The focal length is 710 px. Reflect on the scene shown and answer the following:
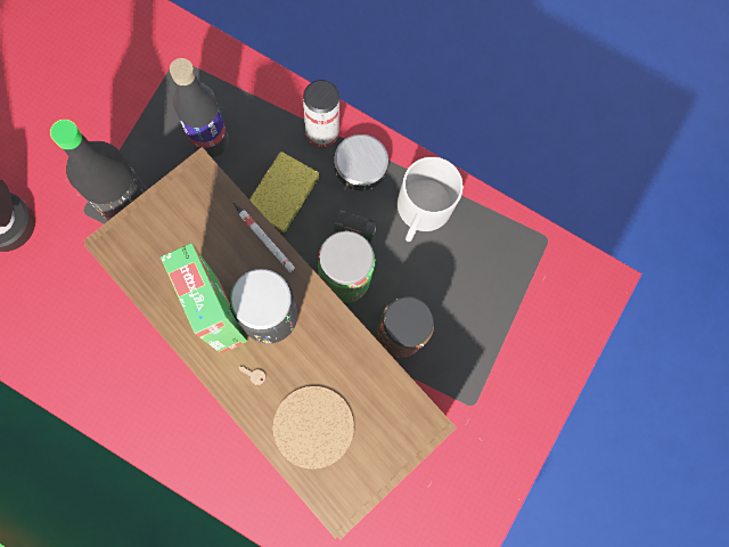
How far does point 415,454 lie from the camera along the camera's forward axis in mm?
905

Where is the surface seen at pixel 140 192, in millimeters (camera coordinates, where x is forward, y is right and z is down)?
(1017, -319, -116)

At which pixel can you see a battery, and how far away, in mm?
(355,225), 1095 mm

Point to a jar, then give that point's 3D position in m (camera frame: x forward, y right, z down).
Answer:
[264,305], at (0.808, -0.113, 0.037)

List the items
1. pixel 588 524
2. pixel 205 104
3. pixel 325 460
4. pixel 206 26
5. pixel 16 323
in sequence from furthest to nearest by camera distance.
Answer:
pixel 588 524
pixel 206 26
pixel 16 323
pixel 205 104
pixel 325 460

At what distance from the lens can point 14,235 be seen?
1.064 meters

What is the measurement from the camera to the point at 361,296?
1096 mm

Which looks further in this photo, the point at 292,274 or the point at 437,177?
the point at 437,177

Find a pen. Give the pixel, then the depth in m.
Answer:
[264, 238], 0.947 m

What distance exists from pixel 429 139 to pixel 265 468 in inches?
51.29

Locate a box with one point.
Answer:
[203, 299]

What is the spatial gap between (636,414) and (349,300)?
3.997 feet

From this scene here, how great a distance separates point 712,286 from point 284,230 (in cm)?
146.8

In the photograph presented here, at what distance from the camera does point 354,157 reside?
1117 mm

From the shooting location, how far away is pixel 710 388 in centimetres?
198.0

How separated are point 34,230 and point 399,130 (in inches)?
48.24

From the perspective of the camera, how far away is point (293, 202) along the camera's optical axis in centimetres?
110.7

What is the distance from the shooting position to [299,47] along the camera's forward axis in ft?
7.041

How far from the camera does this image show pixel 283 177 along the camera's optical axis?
1.116 metres

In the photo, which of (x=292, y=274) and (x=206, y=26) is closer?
(x=292, y=274)

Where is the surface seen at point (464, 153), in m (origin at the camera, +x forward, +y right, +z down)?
(2.097, 0.293, -0.353)
